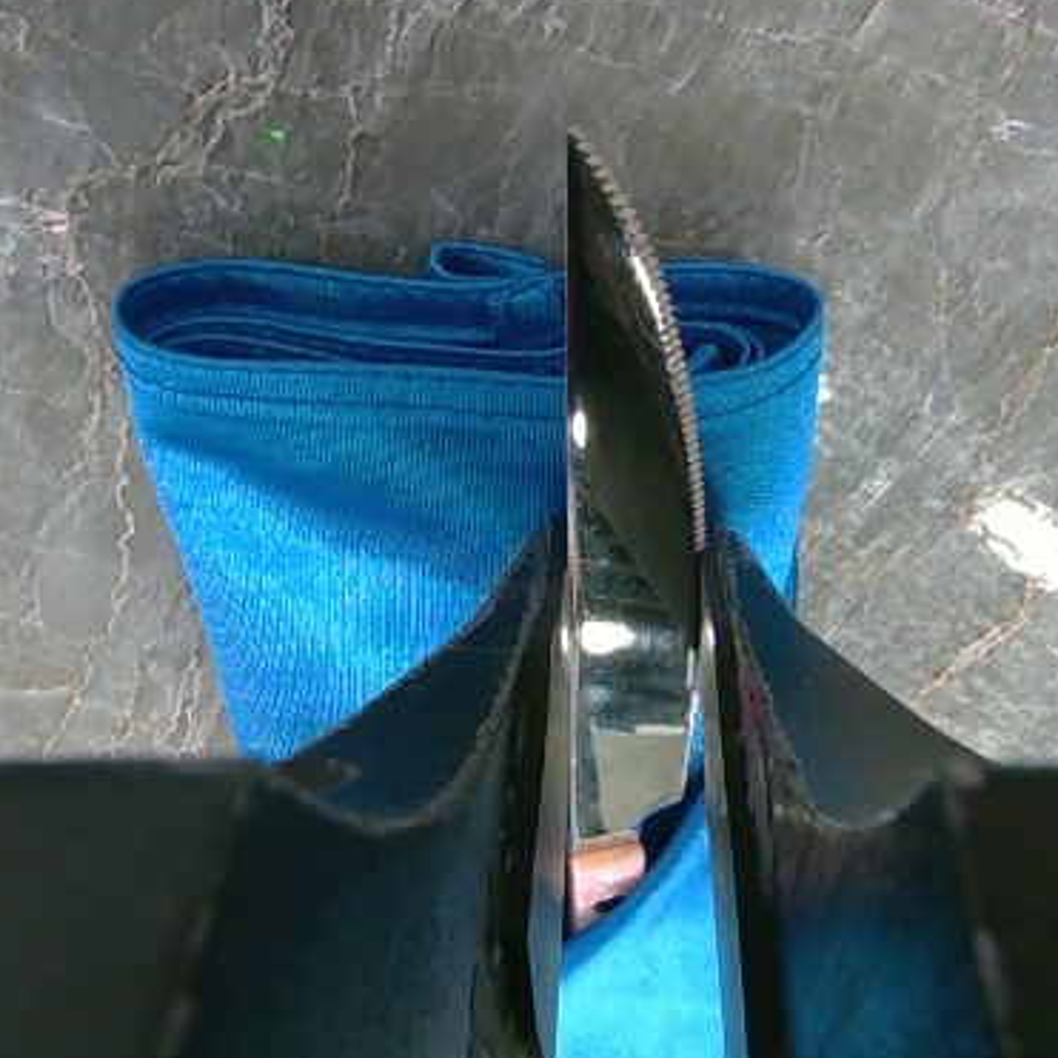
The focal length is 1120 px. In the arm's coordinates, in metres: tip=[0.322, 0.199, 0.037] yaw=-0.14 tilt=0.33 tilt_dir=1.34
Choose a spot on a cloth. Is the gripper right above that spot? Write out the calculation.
Cloth: at (352, 434)
Where the gripper would land: (639, 552)
Gap right in the image: about -0.036 m
Gap up in the image: about 0.015 m
Image right, in the arm's axes = (cos(yaw), sin(yaw)) = (cos(-0.14), sin(-0.14)) = (0.990, -0.140)
Image up, in the arm's axes = (-sin(yaw), cos(yaw)) = (0.140, 0.990)
Move = gap right * image right + gap up * image up = -0.036 * (0.990, -0.140) + 0.015 * (0.140, 0.990) = (-0.034, 0.020) m
New position = tip + move = (0.322, 0.199) + (-0.034, 0.020) = (0.288, 0.219) m
Distance to move = sqrt((-0.034)^2 + 0.020^2) = 0.039 m
Lined up (within 0.02 m)? 0.039 >= 0.02, so no
